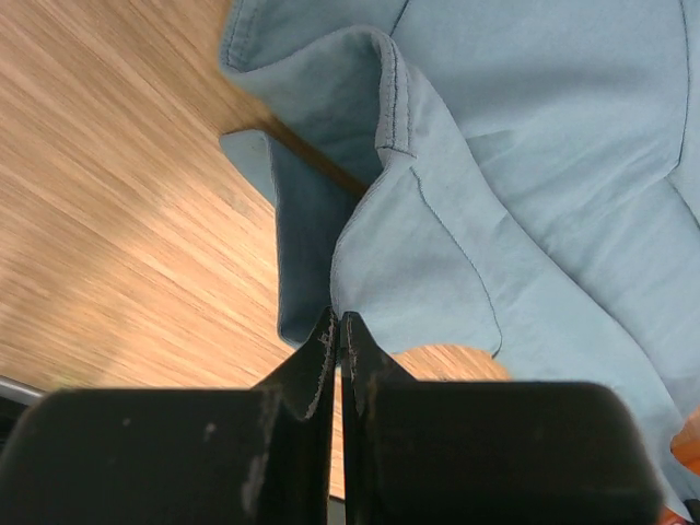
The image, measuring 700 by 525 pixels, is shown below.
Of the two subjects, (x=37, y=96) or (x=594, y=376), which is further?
(x=594, y=376)

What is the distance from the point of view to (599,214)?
28.3 cm

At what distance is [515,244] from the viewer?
0.883ft

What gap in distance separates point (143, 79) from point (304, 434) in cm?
16.9

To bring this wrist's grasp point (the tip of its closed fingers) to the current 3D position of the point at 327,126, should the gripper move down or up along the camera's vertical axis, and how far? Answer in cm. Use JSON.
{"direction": "up", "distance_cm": 8.2}

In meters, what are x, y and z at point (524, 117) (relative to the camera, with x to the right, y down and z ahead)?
(0.088, -0.075, 0.217)

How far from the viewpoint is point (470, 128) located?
216 millimetres

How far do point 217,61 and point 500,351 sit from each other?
0.928ft

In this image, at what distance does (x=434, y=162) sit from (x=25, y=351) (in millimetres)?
229

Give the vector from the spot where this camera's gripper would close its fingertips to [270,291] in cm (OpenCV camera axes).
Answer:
(-4.2, -0.3, 9.2)

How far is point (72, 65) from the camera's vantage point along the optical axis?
0.516ft

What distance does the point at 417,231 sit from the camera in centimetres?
23.9

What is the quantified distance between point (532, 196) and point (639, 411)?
1.155ft

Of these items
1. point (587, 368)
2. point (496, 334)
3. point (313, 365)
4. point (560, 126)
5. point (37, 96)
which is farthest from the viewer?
point (587, 368)

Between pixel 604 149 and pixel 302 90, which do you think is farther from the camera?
pixel 604 149

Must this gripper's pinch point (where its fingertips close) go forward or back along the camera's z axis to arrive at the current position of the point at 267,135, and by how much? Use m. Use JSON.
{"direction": "forward", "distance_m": 0.038}

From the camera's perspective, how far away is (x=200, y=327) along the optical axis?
0.791 feet

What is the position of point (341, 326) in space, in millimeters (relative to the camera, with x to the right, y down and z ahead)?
(-3, 19, 132)

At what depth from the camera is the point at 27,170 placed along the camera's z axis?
0.563 ft

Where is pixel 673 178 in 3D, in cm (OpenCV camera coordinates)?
(21.3, -5.7, 28.0)

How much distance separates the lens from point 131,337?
9.08 inches

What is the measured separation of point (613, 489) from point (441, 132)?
0.20 metres

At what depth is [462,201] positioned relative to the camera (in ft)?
0.78

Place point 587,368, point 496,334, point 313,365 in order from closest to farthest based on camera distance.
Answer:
point 313,365 < point 496,334 < point 587,368

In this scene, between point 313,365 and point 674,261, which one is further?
point 674,261

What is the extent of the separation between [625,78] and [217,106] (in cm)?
20.7

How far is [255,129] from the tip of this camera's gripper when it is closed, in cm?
9.6
